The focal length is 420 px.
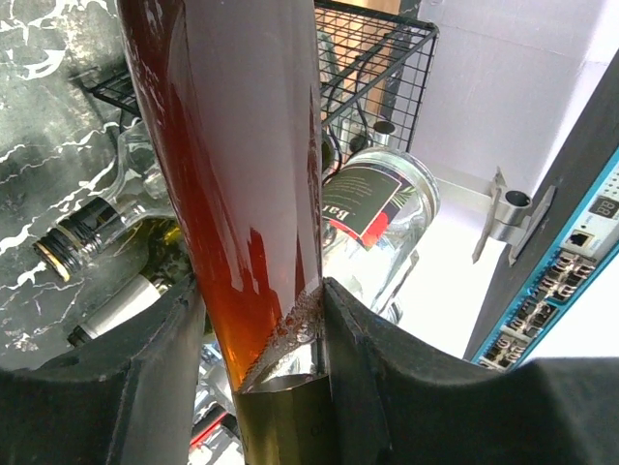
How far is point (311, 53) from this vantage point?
0.330 feet

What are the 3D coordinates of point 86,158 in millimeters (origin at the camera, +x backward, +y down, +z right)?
(-277, -52, -155)

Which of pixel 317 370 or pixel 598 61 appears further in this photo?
pixel 598 61

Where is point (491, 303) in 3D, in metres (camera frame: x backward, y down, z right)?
(-0.554, 0.091, 0.230)

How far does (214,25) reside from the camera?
8.5 centimetres

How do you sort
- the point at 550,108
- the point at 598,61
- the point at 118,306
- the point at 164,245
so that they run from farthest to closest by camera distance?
the point at 550,108
the point at 598,61
the point at 164,245
the point at 118,306

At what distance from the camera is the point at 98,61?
0.254 metres

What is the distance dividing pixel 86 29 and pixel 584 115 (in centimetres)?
51.9

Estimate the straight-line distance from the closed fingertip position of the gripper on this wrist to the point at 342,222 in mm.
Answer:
155

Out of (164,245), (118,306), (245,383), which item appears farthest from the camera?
(164,245)

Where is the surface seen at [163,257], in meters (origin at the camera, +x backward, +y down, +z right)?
(-0.318, 0.019, -0.114)

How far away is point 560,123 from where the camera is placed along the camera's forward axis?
0.597 metres

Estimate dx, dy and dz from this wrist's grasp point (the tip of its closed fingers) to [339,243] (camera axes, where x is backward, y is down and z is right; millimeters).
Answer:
(-139, -12, 37)

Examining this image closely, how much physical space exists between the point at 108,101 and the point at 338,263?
183 mm

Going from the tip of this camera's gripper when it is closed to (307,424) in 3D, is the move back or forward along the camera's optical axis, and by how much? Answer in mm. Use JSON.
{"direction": "back", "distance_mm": 22}

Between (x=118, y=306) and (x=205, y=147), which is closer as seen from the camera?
(x=205, y=147)

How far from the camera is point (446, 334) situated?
92.4 cm

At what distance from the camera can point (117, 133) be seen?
0.950 feet

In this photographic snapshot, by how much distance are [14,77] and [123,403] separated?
0.235 meters

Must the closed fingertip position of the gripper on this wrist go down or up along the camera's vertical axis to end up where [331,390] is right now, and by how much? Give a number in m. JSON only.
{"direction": "down", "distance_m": 0.028}

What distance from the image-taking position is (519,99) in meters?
0.612

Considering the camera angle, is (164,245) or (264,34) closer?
(264,34)

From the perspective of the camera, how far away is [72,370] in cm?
6.4

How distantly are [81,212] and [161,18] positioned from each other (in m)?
0.184

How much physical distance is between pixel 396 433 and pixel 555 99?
0.644 metres

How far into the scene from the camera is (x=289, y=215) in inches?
4.34

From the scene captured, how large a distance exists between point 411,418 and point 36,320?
0.332 meters
